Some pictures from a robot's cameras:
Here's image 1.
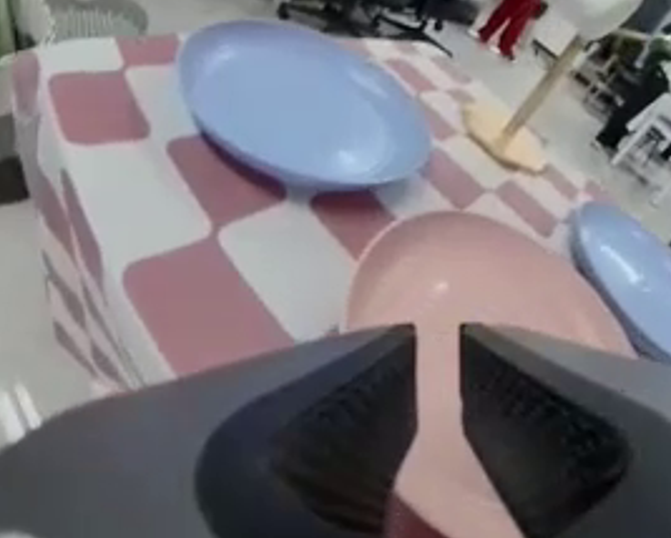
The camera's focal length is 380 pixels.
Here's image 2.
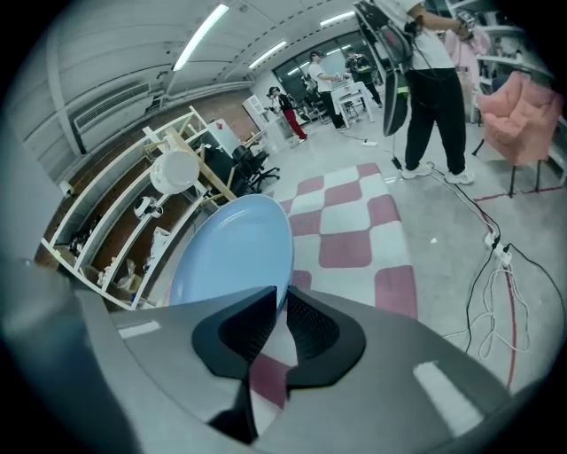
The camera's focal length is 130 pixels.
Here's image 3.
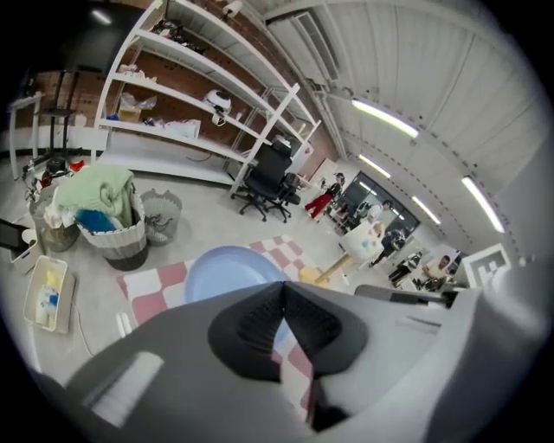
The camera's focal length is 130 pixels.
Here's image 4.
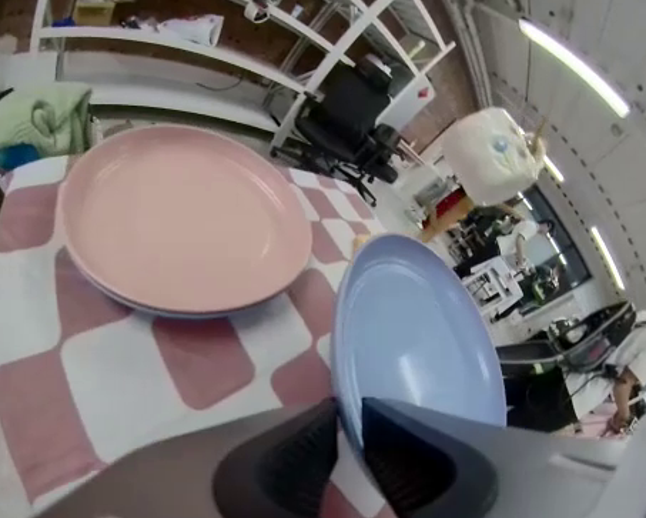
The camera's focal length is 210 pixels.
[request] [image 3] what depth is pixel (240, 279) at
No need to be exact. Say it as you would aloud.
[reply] Thirty-one centimetres.
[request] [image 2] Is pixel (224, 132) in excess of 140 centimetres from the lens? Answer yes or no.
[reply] Yes.
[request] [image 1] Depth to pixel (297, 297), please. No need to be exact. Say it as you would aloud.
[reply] Twenty-five centimetres.
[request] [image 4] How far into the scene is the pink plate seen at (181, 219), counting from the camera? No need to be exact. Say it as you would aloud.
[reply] Twenty-one centimetres.
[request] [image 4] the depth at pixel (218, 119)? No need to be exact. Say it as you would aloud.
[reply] One hundred seventy-nine centimetres.
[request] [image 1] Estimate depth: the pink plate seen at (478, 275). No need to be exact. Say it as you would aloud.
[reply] Thirty centimetres.
